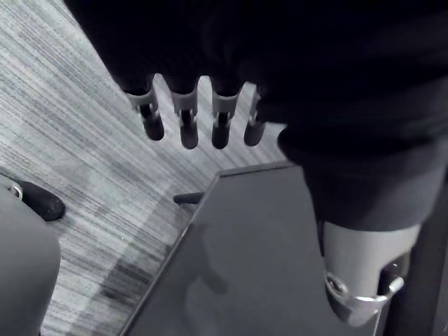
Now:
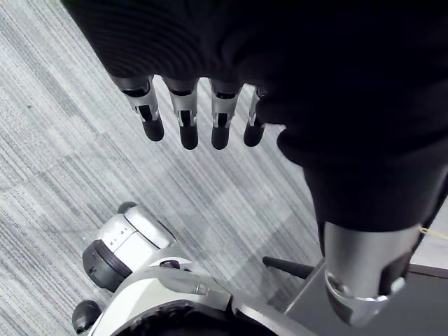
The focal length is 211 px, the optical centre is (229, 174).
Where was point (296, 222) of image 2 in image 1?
[204, 156]
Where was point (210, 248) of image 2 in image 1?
[110, 200]
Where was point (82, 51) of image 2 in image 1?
out of view
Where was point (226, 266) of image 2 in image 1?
[134, 214]
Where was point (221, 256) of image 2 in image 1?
[126, 206]
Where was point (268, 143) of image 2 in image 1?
hidden
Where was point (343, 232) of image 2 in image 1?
on the gripper
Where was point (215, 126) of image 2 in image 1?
on the gripper
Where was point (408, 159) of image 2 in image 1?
on the gripper
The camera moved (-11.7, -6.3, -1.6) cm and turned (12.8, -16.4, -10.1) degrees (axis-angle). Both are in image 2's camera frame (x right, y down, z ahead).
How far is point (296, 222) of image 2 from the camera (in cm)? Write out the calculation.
Same point in image 1: (204, 156)
Lens distortion: small
Corrected for the turn = (204, 156) rotated by (-12.8, 16.4, 10.1) degrees = (264, 205)
Shift in x = 264 - 296 = -32 px
Pixels from centre = 264 - 229 = 35 px
Depth = (focal length * move right - pixels from centre * move ahead) / shift = (211 * (-11.7) - 35 * (-1.6)) / (-32) = (-2468.7 - (-56)) / (-32) = -2412.7 / (-32) = 75.4 cm
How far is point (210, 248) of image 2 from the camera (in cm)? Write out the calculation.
Same point in image 1: (110, 200)
Lens distortion: small
Corrected for the turn = (110, 200) rotated by (-12.8, 16.4, 10.1) degrees = (171, 229)
Shift in x = 171 - 210 = -39 px
Pixels from centre = 171 - 229 = -58 px
Depth = (focal length * move right - pixels from centre * move ahead) / shift = (211 * (-11.7) - (-58) * (-1.6)) / (-39) = (-2468.7 - 92.8) / (-39) = -2561.5 / (-39) = 65.7 cm
